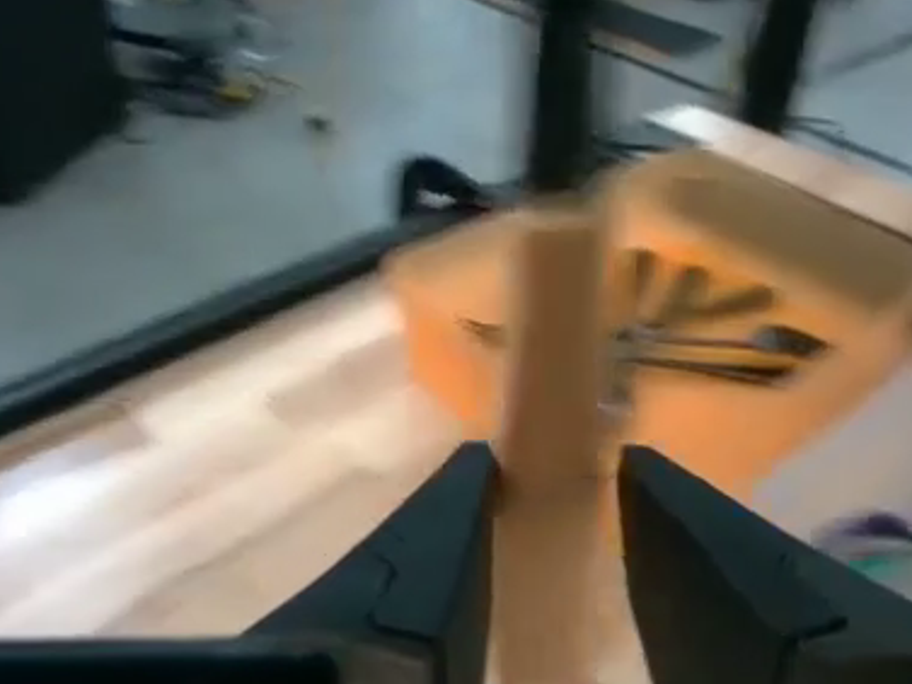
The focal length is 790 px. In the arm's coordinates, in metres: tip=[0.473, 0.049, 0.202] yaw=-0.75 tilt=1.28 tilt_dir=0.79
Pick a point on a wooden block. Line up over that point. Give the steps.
Wooden block: at (557, 358)
Spot straight below the gripper: (560, 477)
Gap right in the image ≈ -0.003 m
Gap up in the image ≈ 0.007 m
Image right, in the arm's axes = (cos(yaw), sin(yaw)) = (cos(-0.75), sin(-0.75)) = (0.732, -0.682)
Image up, in the arm's axes = (-sin(yaw), cos(yaw)) = (0.682, 0.732)
Move = gap right * image right + gap up * image up = -0.003 * (0.732, -0.682) + 0.007 * (0.682, 0.732) = (0.003, 0.007) m
Goal = tip + move = (0.473, 0.049) + (0.003, 0.007) = (0.476, 0.056) m
Distance to move = sqrt(0.003^2 + 0.007^2) = 0.008 m
Already lined up (within 0.02 m)? 0.008 < 0.02, so yes
